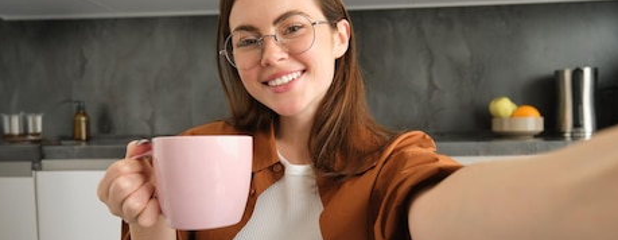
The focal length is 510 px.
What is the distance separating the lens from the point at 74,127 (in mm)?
2137

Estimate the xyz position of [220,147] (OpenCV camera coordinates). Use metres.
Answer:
(-0.09, 0.03, 0.50)

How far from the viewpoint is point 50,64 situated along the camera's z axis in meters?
2.26

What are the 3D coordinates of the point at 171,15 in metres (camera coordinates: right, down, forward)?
(-0.57, -0.44, 2.18)

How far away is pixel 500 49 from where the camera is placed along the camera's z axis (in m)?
2.02

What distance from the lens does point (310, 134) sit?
82 cm

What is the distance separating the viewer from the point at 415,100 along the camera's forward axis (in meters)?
2.08

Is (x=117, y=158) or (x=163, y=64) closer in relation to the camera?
(x=117, y=158)

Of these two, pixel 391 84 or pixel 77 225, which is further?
pixel 391 84

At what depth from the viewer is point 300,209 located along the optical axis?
74cm

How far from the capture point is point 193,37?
2.18 metres

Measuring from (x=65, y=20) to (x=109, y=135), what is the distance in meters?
0.53

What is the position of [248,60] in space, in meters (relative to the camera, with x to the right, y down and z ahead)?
(-0.09, -0.09, 0.75)

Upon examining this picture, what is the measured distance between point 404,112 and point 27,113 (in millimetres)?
1576

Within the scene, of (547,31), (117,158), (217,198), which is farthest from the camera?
(547,31)

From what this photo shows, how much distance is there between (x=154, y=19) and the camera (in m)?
2.20

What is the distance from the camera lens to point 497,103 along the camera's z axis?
1.87m

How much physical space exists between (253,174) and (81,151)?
1123 mm

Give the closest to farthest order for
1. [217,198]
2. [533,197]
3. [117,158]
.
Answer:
1. [533,197]
2. [217,198]
3. [117,158]

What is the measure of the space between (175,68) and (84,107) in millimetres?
428

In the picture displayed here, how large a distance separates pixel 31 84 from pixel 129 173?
79.2 inches

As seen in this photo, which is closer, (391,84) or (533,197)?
(533,197)

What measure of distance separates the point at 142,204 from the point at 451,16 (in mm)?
1758
